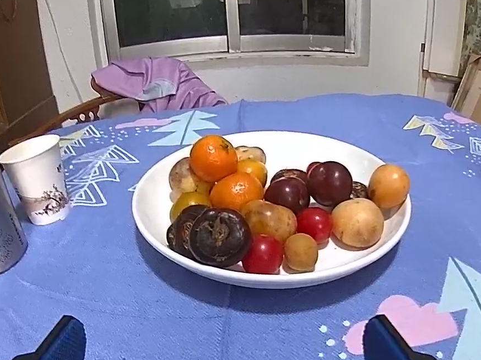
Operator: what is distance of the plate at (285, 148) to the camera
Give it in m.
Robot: About 0.397m from the camera.
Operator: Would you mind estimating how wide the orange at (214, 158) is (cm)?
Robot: Around 4.3cm across.
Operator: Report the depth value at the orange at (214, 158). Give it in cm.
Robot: Roughly 29.8cm from the viewpoint.
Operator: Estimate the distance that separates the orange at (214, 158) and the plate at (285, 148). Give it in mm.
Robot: About 132mm.
